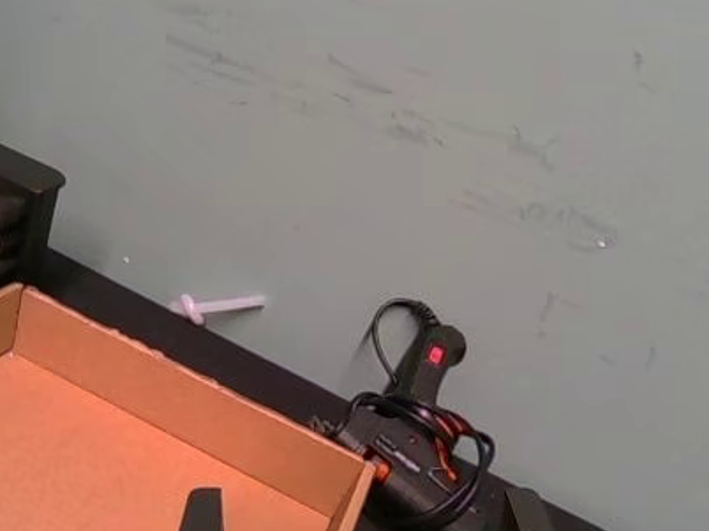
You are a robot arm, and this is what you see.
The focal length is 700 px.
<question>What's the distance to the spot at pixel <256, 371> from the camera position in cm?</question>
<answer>42.5</answer>
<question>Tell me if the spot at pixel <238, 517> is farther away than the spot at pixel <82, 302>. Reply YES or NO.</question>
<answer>NO</answer>
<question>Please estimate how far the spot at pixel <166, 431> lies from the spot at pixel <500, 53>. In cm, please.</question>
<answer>25.5</answer>
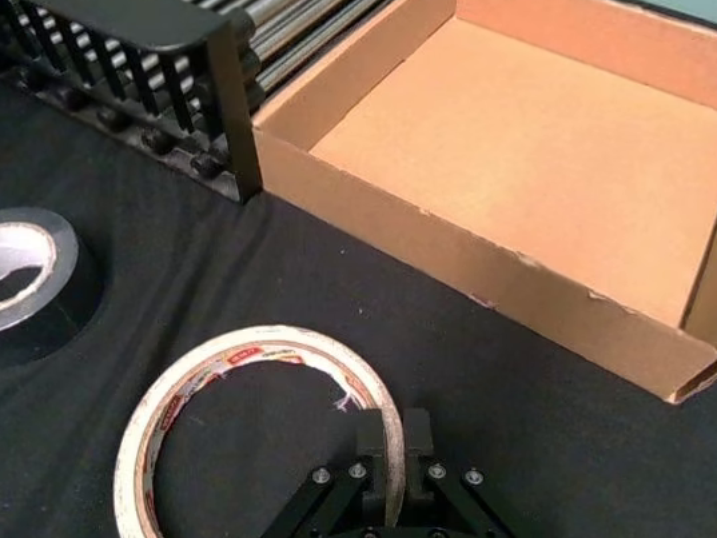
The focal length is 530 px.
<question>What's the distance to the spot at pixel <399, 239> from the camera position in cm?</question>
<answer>21.9</answer>
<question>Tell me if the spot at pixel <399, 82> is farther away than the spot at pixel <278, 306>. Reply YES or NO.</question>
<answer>YES</answer>
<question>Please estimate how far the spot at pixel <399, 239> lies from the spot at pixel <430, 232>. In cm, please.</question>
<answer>1.8</answer>
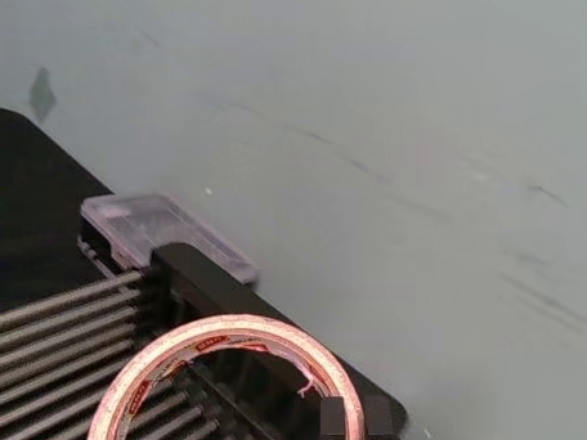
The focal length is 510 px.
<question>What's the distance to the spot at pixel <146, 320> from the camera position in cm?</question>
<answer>39.0</answer>
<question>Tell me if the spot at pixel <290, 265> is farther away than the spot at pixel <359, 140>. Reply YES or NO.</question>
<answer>YES</answer>
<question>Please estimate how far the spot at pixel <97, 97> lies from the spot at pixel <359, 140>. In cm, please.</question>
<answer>39.0</answer>
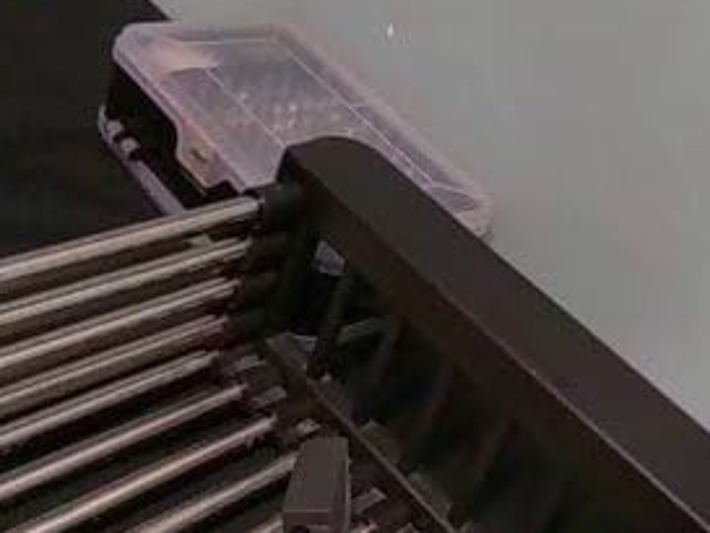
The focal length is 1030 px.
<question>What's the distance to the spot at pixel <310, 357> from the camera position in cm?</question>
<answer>34.8</answer>
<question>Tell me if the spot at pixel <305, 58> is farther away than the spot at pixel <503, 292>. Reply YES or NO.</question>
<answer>YES</answer>
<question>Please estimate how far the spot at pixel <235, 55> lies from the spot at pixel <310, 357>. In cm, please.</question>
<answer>16.7</answer>
